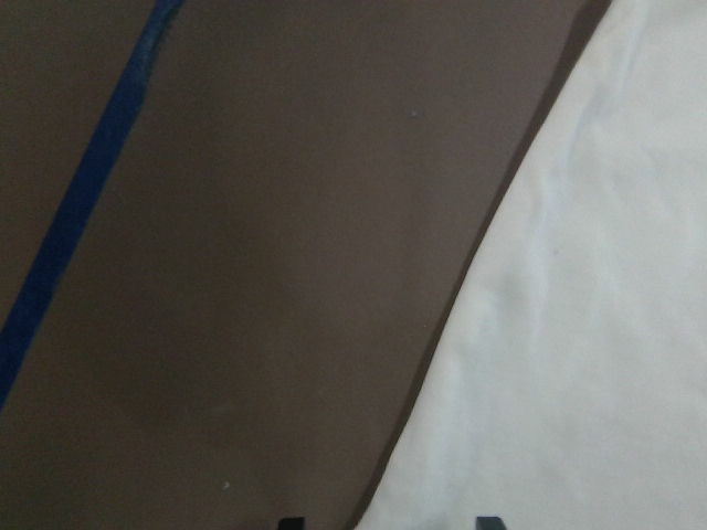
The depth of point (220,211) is 0.17 meters.
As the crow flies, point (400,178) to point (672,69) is 0.11 meters.
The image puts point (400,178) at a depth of 0.17 meters.
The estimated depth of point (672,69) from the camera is 0.18 meters.
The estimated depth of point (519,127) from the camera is 0.18 meters.
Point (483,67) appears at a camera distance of 0.18 meters.
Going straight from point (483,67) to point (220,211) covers 0.10 meters.
